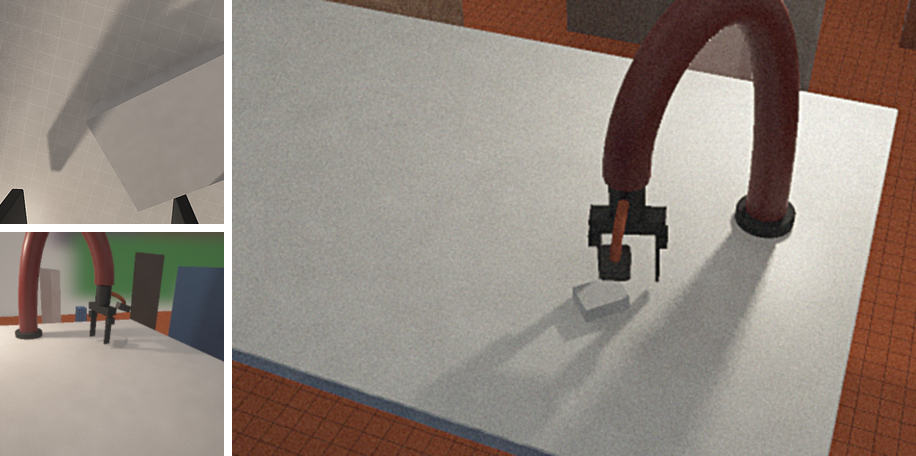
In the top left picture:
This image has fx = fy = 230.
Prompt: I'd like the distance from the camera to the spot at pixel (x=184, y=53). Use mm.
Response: about 100 millimetres

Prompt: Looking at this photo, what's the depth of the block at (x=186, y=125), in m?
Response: about 0.085 metres

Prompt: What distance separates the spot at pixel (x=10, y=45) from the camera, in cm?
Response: about 10.6 centimetres

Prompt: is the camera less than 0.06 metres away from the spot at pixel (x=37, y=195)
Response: no

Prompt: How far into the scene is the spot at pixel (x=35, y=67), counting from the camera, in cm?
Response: about 10.8 centimetres

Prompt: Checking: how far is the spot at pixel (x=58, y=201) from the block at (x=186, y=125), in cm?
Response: about 8.8 centimetres

